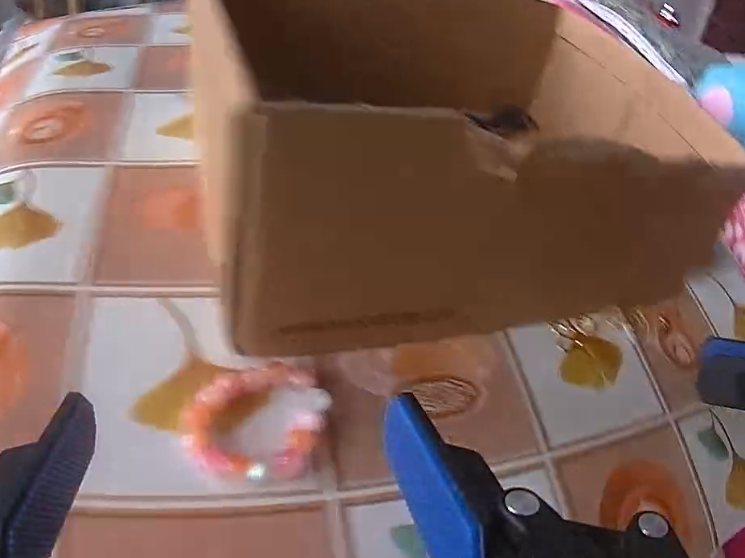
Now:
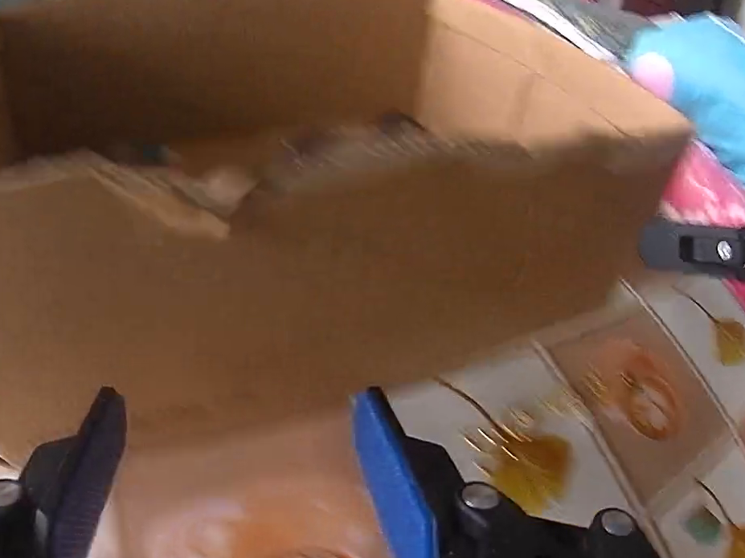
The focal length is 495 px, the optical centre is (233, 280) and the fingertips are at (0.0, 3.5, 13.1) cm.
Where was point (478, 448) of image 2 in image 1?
[557, 331]
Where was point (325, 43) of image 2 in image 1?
[467, 33]
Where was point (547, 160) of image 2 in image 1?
[665, 169]
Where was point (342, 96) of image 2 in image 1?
[475, 79]
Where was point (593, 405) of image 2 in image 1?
[638, 331]
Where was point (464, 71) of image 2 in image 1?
[580, 81]
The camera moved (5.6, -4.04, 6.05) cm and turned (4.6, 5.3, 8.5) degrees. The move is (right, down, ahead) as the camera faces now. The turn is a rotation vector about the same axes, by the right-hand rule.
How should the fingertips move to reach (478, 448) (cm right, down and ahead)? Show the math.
In image 1: (557, 331)
Lens distortion: too large to triangulate
Estimated depth ≈ 15.8 cm
Right of the camera ≈ 9.0 cm
Down from the camera ≈ 6.2 cm
From the fingertips = (right, down, depth) - fingertips = (9.0, 6.2, 15.8) - (0.0, 3.5, 13.1) = (9.0, 2.7, 2.7) cm
If I closed now, would that point be between the fingertips? no
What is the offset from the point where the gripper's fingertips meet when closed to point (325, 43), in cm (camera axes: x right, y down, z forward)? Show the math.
In image 1: (467, 33)
Lens distortion: too large to triangulate
Estimated depth ≈ 29.3 cm
Right of the camera ≈ 6.0 cm
Down from the camera ≈ -15.5 cm
From the fingertips = (right, down, depth) - fingertips = (6.0, -15.5, 29.3) - (0.0, 3.5, 13.1) = (6.0, -19.0, 16.2) cm
If I closed now, would that point be between the fingertips? no
